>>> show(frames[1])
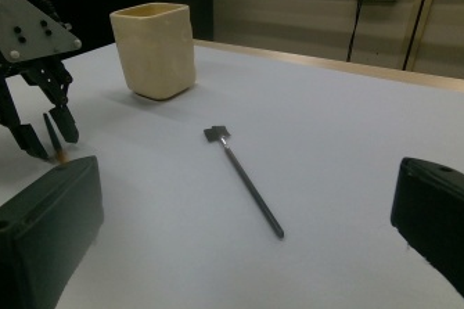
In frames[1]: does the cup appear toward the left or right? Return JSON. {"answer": "left"}
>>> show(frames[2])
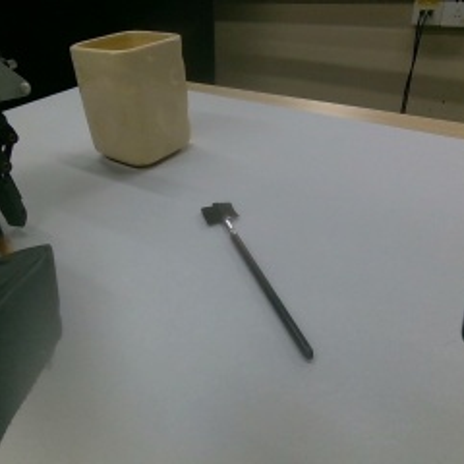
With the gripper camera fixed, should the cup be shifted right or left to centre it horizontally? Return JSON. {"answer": "right"}
